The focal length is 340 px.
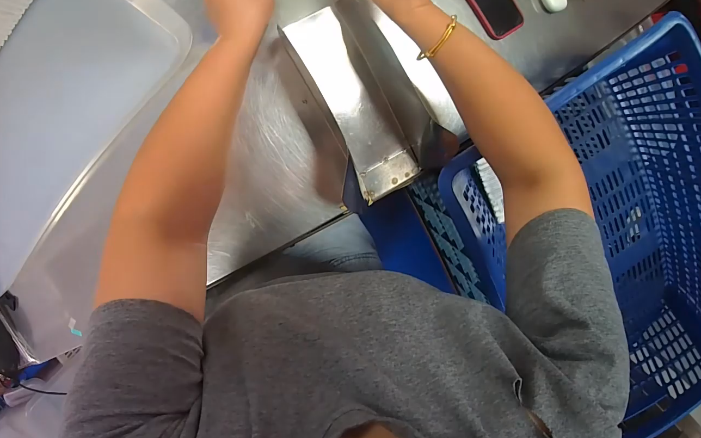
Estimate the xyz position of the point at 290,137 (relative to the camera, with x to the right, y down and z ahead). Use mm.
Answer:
(-72, -98, 392)

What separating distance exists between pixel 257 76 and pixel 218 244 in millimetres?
224

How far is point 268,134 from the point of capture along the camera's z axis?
0.39m

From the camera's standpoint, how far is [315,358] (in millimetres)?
224

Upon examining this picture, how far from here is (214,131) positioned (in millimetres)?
255

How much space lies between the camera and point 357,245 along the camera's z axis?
50.7 cm

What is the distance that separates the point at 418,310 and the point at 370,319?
3.8 centimetres

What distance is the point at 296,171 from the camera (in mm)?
407

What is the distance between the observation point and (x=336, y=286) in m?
0.29

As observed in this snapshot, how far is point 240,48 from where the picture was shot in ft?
0.85

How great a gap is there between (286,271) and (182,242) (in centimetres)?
22.1

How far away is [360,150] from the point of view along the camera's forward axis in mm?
405

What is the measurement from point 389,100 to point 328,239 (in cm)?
21.3

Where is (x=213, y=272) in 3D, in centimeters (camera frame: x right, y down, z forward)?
(-18.3, 7.6, 42.1)

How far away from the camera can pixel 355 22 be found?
0.35 m

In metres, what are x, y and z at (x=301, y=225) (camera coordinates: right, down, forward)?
(-0.063, 0.008, 0.427)
